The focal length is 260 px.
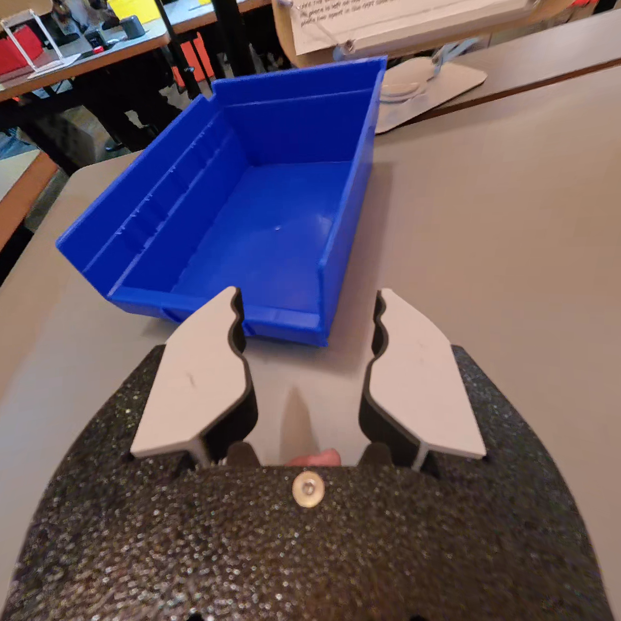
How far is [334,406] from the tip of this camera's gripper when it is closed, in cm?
10.0

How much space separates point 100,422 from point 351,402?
0.161 metres

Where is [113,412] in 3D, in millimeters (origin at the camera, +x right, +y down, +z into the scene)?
(-51, 26, 67)

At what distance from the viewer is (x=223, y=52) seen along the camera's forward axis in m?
1.258

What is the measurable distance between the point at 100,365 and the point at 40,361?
0.080 meters

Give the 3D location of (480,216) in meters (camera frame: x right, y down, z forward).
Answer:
(0.173, -0.096, 0.266)

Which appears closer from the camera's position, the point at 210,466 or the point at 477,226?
the point at 210,466

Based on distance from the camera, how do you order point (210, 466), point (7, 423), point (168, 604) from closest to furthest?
point (168, 604), point (210, 466), point (7, 423)

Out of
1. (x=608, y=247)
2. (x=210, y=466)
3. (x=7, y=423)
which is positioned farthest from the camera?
(x=7, y=423)

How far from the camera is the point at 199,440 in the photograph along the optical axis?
0.061m

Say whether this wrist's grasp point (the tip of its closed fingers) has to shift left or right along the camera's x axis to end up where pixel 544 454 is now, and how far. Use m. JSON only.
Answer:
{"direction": "right", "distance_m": 0.053}

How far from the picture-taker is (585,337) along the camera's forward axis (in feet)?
0.617

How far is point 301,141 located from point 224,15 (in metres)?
0.441

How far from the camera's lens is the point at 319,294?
15.9 centimetres

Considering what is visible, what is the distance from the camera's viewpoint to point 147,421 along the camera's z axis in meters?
0.065

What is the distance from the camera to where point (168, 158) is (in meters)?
0.276

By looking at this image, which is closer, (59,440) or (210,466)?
(210,466)

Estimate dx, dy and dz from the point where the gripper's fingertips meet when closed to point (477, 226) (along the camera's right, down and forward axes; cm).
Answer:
(16.7, -7.3, 11.6)

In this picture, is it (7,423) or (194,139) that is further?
(194,139)

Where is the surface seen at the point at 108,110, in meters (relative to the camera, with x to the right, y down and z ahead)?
(-1.236, -1.220, 1.592)

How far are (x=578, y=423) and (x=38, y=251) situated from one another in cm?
63.3

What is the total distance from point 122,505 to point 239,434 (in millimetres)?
27

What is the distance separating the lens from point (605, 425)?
0.160 meters

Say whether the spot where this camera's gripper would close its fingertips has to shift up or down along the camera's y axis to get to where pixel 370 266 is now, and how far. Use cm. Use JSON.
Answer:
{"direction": "up", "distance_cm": 3.3}

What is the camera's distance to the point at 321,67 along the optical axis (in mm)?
282

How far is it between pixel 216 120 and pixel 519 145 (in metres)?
0.370

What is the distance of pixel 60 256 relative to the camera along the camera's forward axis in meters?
0.370
